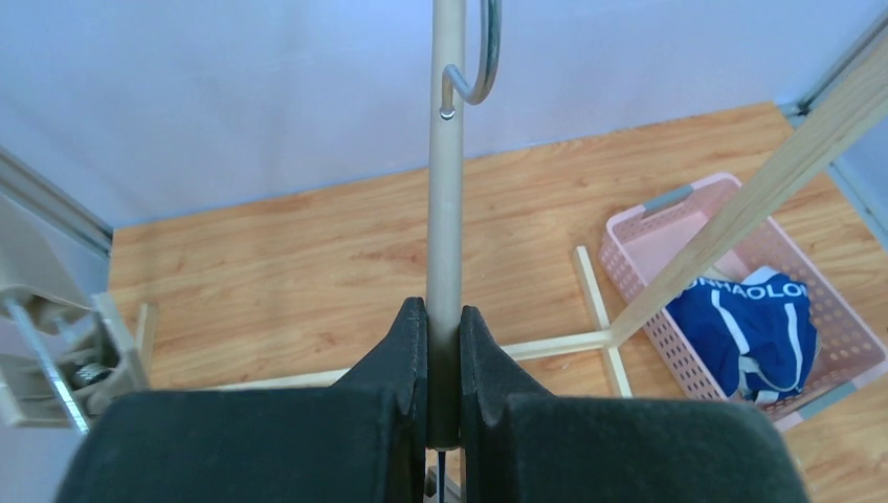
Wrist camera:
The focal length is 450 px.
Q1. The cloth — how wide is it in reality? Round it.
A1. The cloth: about 0.14 m.

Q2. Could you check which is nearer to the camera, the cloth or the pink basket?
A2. The cloth, it seems.

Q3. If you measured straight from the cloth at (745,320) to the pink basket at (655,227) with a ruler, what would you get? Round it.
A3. About 0.19 m, straight-line.

